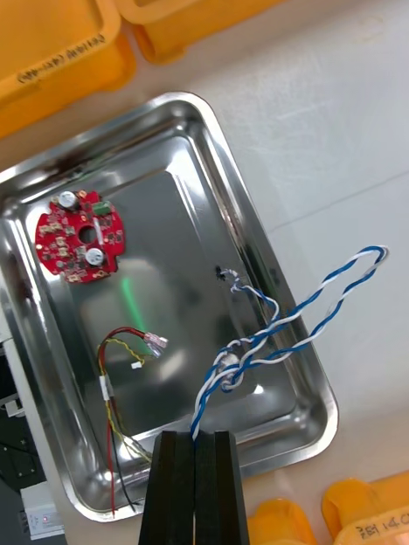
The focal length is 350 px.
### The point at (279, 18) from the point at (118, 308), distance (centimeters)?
Best guess: 33.1 centimeters.

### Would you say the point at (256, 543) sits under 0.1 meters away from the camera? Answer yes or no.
no

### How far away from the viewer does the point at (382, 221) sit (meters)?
That's 0.319 meters.

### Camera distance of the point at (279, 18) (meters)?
The depth is 0.342 meters.

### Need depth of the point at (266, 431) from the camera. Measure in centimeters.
Around 31.8 centimeters.

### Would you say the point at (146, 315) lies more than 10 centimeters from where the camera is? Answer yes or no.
yes

